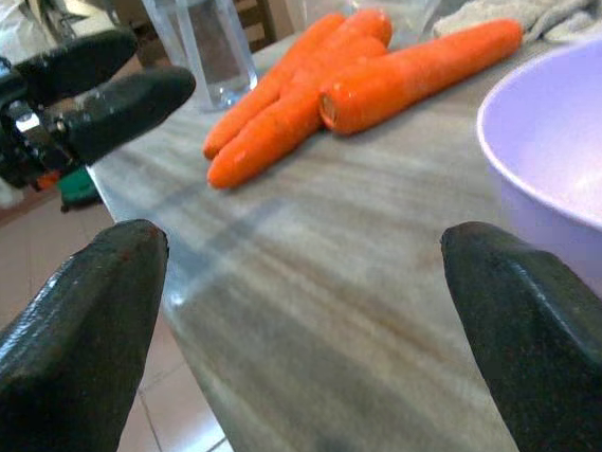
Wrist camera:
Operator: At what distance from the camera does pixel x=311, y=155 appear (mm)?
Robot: 308 mm.
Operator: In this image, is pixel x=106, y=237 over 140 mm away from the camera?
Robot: No.
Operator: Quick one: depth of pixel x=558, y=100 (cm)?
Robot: 17 cm.
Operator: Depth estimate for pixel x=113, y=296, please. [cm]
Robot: 7 cm.
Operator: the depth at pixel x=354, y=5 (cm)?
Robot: 41 cm.
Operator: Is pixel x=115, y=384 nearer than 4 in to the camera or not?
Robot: Yes.
